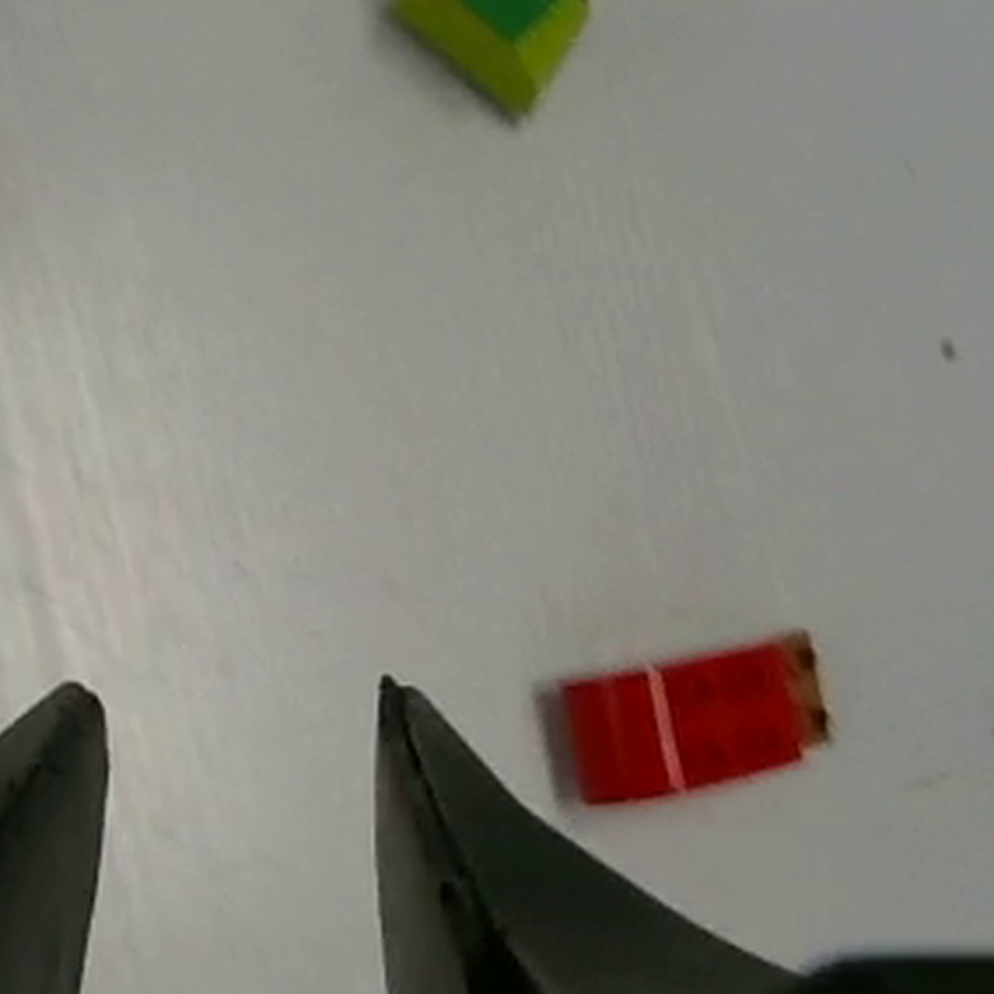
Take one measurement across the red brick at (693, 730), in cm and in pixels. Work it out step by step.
Real size ≈ 3.0 cm
Edges: (679, 661), (704, 784)
Apparent size = √((704 - 679)² + (784 - 661)²) = 126 px
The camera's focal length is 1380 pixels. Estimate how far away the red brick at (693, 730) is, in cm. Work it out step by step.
Depth = focal length · real size / apparent size = 1380 · 3.0 / 126 = 32.9 cm
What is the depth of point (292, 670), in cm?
32.6
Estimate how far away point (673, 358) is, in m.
0.374
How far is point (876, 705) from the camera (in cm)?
38.2
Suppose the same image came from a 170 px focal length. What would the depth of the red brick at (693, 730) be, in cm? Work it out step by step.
Depth = focal length · real size / apparent size = 170 · 3.0 / 126 = 4.0 cm
